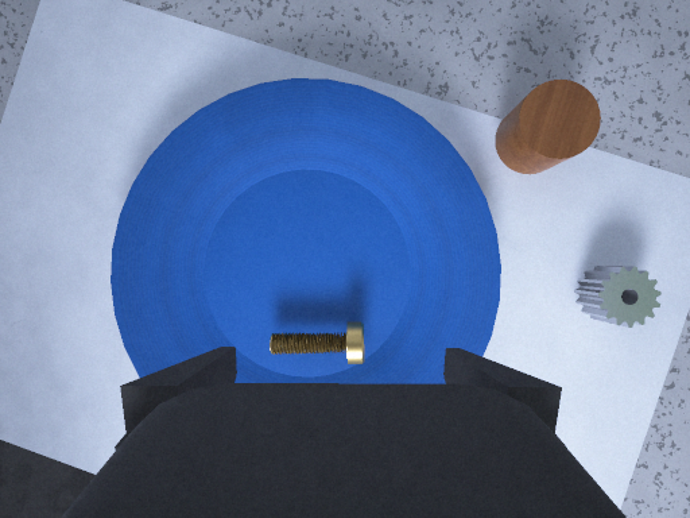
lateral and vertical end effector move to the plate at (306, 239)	Left: 1.9 cm; up: 3.3 cm.
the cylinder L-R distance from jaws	Right: 10.3 cm.
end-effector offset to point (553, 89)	Right: 10.5 cm; up: 11.0 cm; forward: 6.5 cm.
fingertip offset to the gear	Right: 13.9 cm; up: 1.1 cm; forward: 5.2 cm.
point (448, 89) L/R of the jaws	Right.
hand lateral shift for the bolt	Left: 0.9 cm.
